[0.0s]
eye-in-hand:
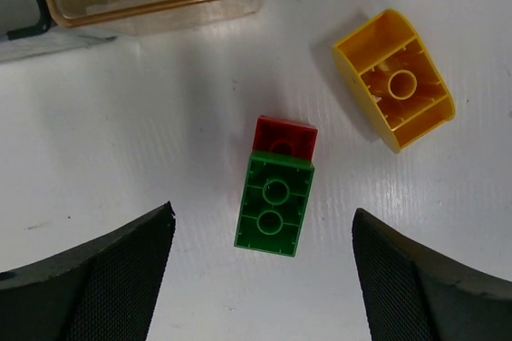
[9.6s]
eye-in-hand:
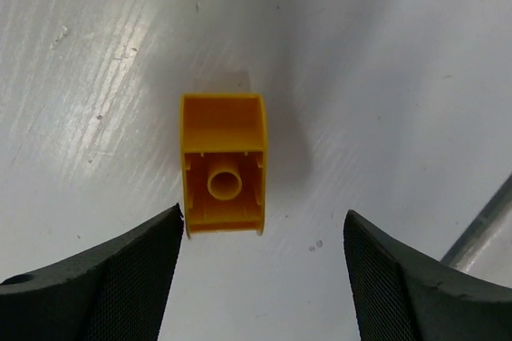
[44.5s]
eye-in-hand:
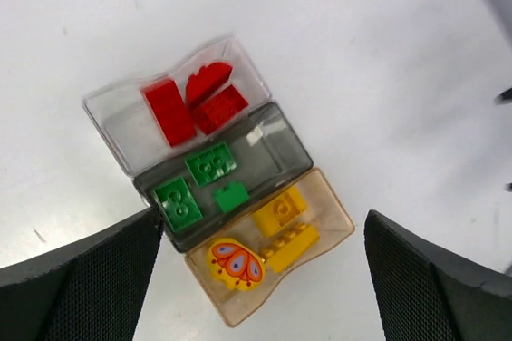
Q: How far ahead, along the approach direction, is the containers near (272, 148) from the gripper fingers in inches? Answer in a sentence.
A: Only counting the approach direction, the containers near (272, 148) is forward of the fingertip plane by 8.2 inches.
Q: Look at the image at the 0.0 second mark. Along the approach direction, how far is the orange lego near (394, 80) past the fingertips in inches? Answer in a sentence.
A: Measured along the approach axis, the fingertips are short of the orange lego near (394, 80) by 2.3 inches.
